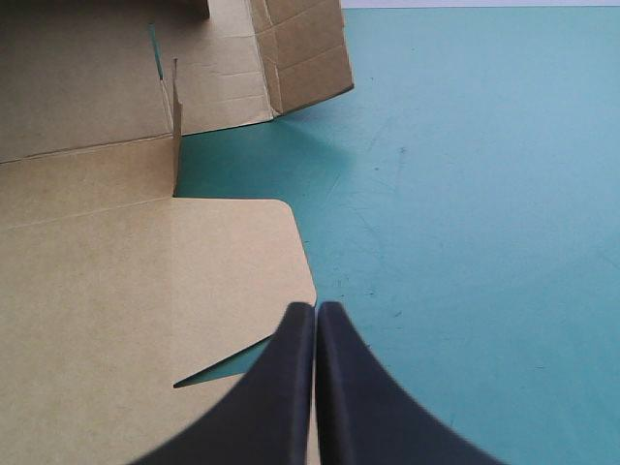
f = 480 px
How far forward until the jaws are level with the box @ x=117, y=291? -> roughly 19.1 centimeters
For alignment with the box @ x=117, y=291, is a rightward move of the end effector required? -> no
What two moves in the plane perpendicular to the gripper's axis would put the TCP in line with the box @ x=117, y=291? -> left by 13.6 centimeters; down by 9.9 centimeters
